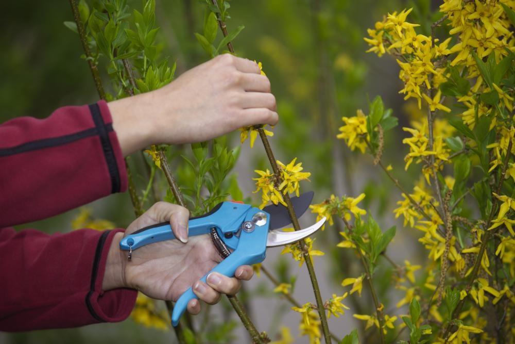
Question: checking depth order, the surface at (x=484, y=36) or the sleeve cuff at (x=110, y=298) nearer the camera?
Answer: The surface at (x=484, y=36).

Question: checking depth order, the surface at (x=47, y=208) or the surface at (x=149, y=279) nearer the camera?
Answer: The surface at (x=47, y=208).

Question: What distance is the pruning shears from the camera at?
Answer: 68.6 centimetres.

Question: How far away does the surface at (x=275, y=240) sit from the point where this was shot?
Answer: 67.5 centimetres.

